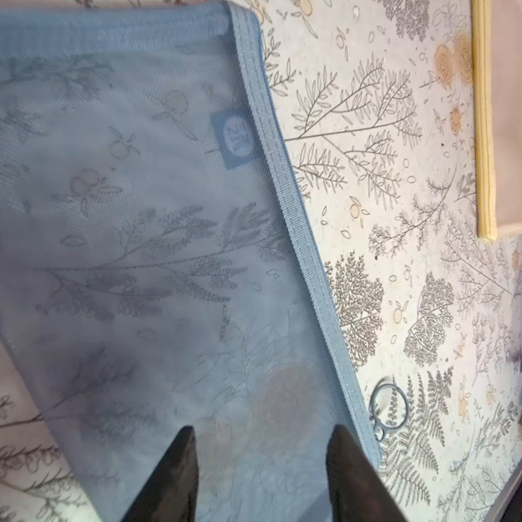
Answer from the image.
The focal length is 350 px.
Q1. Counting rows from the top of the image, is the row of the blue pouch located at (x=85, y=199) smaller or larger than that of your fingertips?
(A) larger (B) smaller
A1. (B)

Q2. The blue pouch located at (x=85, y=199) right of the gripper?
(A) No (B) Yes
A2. (A)

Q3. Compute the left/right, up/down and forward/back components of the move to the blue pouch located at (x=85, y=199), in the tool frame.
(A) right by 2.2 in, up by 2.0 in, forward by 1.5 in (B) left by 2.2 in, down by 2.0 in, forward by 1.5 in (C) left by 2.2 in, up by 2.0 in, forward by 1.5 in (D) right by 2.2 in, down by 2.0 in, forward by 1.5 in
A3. (C)

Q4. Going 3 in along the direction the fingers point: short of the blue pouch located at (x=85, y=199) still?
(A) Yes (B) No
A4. (B)

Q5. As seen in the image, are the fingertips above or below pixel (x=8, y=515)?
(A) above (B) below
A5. (A)

